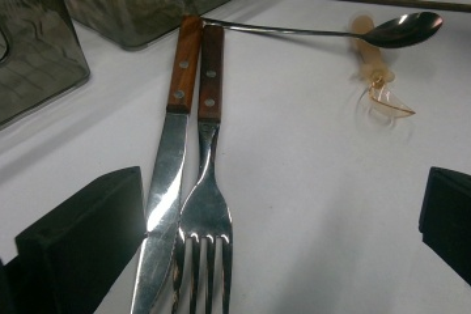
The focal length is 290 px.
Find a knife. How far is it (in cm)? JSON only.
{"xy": [165, 196], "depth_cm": 13.2}
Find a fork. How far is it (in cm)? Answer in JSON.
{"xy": [204, 219], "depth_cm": 12.9}
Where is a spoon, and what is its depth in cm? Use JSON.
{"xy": [406, 30], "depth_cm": 20.2}
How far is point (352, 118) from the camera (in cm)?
18.7
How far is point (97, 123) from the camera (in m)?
0.157
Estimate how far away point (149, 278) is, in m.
0.111
